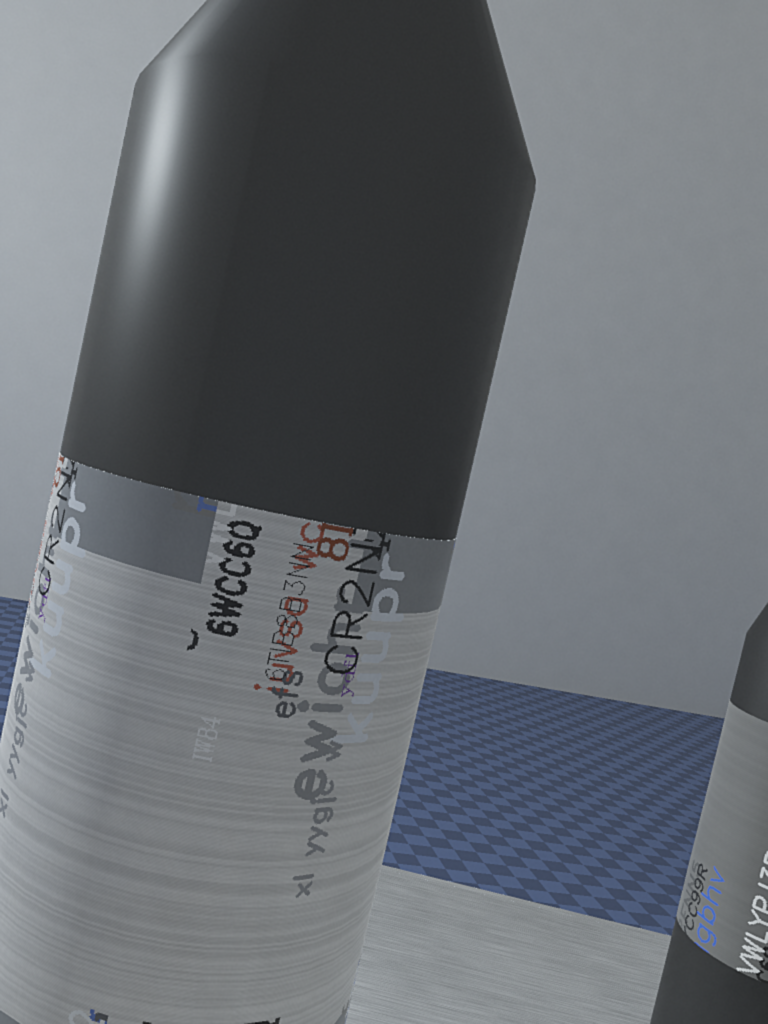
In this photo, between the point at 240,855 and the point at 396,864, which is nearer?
the point at 240,855

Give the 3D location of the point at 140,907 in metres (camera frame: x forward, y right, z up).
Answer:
(0.178, -0.045, -0.072)

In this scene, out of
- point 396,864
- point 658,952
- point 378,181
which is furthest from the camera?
point 396,864

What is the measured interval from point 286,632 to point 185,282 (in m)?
0.066

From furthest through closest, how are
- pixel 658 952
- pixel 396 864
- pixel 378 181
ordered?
pixel 396 864
pixel 658 952
pixel 378 181

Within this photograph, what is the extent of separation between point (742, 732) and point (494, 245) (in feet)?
0.631

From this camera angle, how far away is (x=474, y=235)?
0.185 metres

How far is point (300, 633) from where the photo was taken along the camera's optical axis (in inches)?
7.03

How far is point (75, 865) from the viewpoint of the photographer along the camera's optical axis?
0.592 feet

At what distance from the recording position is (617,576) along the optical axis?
2.924 meters

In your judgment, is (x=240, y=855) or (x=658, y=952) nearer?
(x=240, y=855)

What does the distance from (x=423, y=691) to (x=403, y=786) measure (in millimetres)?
769

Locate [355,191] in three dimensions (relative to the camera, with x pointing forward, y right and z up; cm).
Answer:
(17.2, -0.5, 5.6)

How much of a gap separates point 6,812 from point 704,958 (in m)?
0.223

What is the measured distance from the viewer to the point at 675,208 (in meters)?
2.839

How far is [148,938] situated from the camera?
0.179 meters

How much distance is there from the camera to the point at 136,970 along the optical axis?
179mm

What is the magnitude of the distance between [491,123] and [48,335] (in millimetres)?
2486

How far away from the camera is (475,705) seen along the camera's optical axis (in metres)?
2.492

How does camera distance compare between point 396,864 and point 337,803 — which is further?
point 396,864

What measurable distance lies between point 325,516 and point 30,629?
0.222 ft

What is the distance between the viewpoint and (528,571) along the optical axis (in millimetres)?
2856

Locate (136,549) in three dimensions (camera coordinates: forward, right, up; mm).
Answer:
(177, -45, -7)
